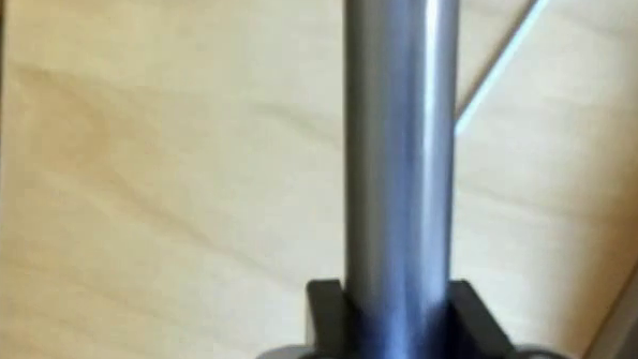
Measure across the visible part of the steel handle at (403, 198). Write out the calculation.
True size ≈ 2.0 cm
Opposite edges: (345, 198), (451, 198)
Size in the image = 451 - 345 = 106 px
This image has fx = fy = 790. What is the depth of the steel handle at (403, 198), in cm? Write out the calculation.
Depth = focal length · true size / size in the image = 790 · 2.0 / 106 = 14.9 cm
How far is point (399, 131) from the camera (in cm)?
14.3
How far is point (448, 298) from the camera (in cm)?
15.6
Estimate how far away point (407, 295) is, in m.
0.152
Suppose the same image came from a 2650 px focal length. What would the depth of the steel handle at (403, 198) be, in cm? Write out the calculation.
Depth = focal length · true size / size in the image = 2650 · 2.0 / 106 = 50.0 cm
